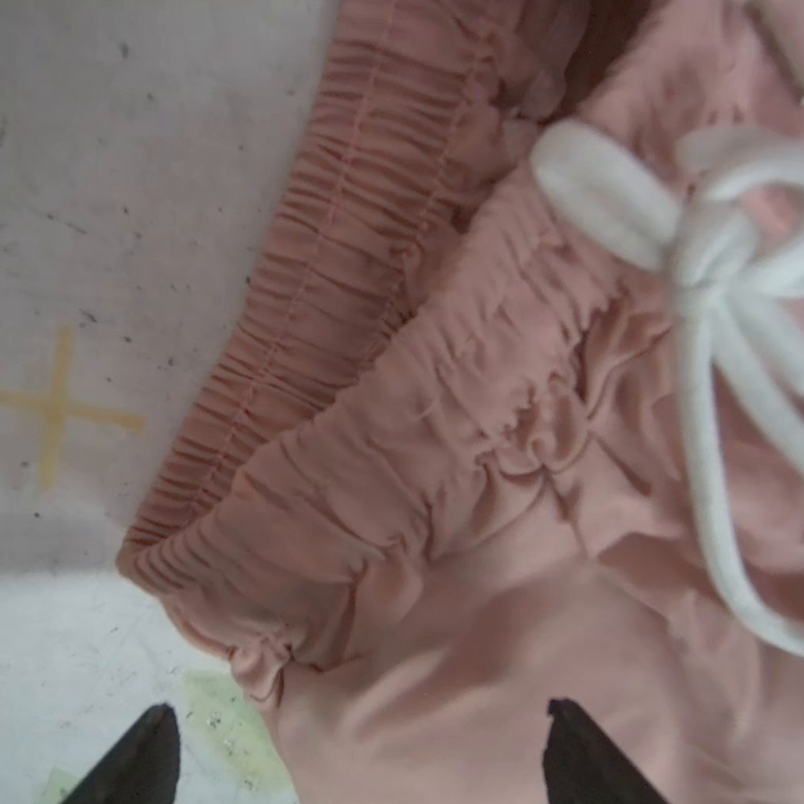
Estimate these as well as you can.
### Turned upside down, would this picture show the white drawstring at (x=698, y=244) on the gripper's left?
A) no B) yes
B)

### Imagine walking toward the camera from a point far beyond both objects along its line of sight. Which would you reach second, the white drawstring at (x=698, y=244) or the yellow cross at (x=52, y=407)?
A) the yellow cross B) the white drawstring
B)

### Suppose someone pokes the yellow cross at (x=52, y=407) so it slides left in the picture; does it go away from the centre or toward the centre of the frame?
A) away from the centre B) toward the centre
A)

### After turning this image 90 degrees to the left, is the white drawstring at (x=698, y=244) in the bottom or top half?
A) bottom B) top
B)

